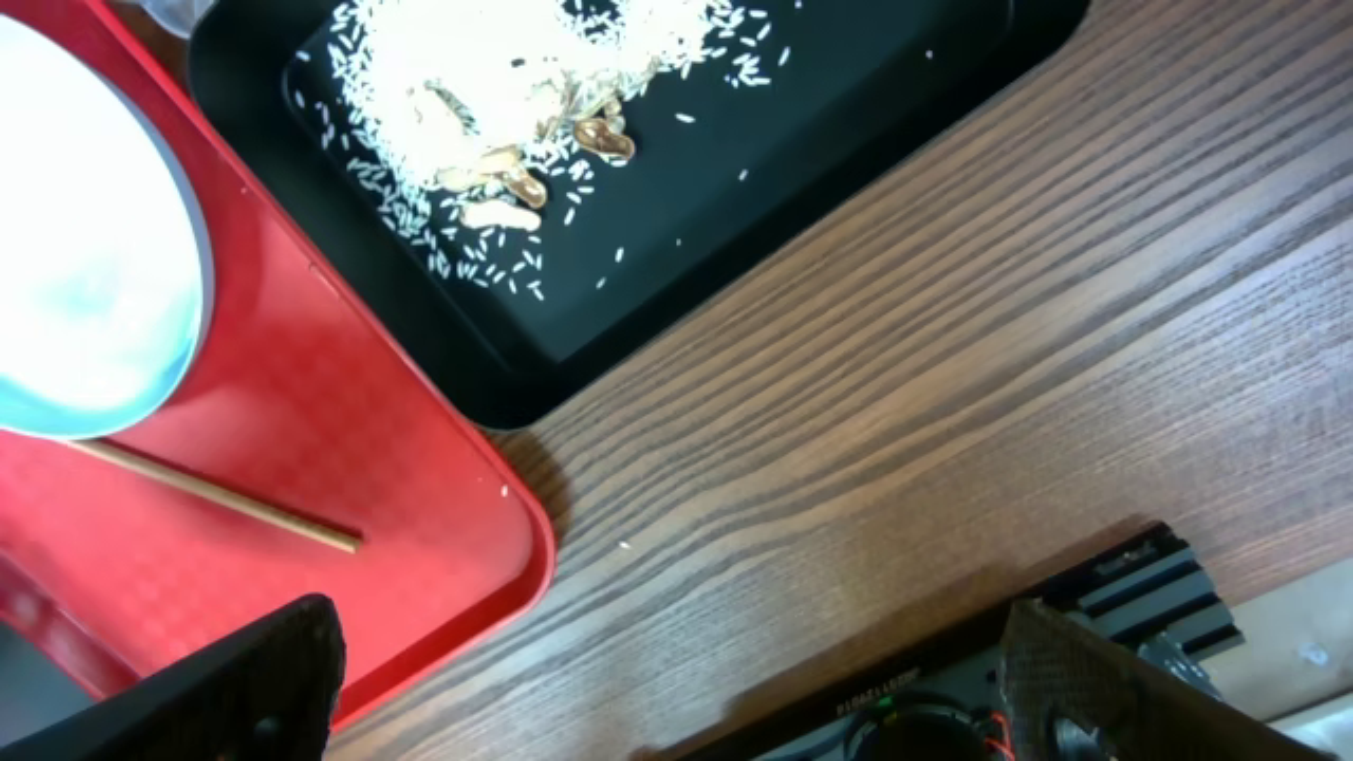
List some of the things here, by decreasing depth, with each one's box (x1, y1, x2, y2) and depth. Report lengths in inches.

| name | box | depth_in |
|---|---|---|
| wooden chopstick | [63, 440, 362, 554] | 13.6 |
| light blue bowl | [0, 15, 214, 440] | 13.0 |
| red plastic tray | [0, 0, 554, 725] | 12.9 |
| black baking tray | [188, 0, 1089, 429] | 10.9 |

